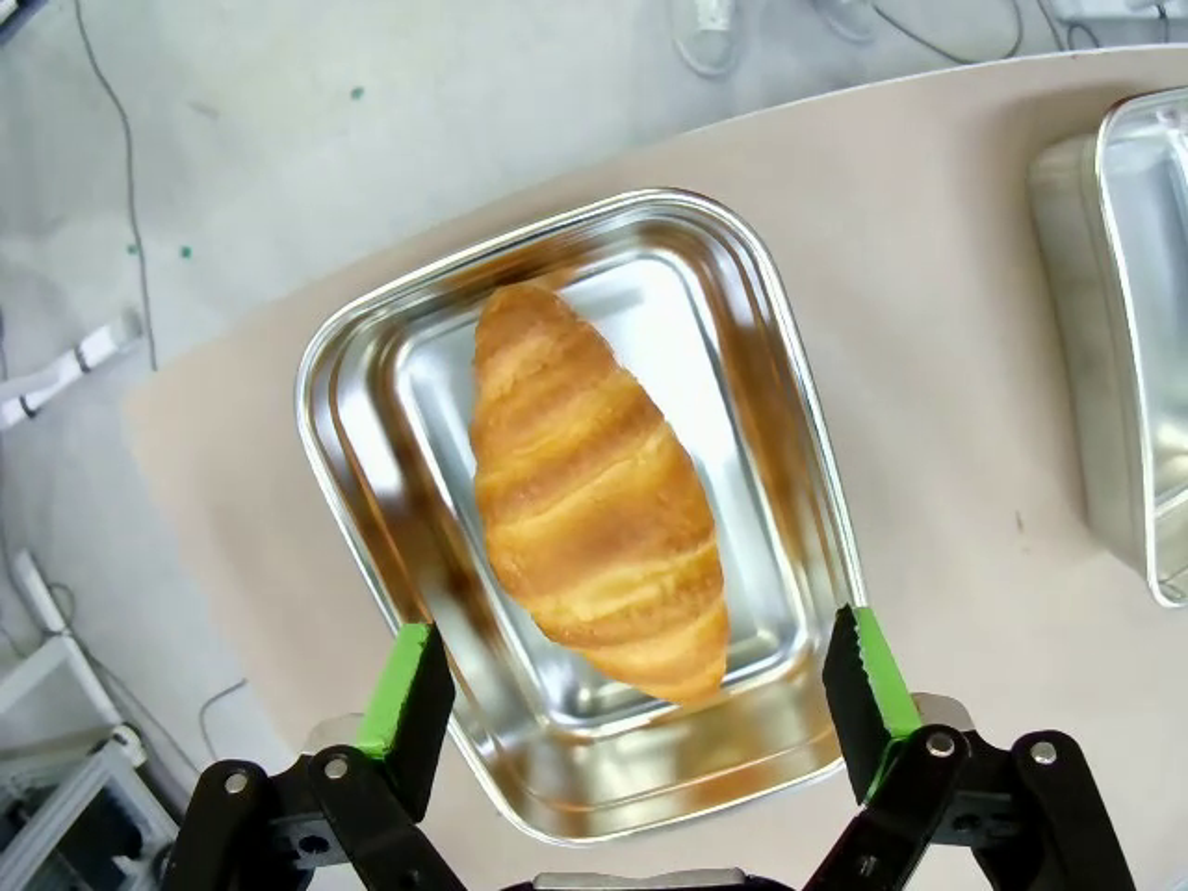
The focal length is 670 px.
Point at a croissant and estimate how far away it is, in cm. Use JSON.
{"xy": [589, 487], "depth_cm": 18.1}
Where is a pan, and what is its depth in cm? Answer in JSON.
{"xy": [362, 398], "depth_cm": 19.2}
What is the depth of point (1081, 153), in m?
0.15
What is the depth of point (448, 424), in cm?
21.9
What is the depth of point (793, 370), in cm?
16.2
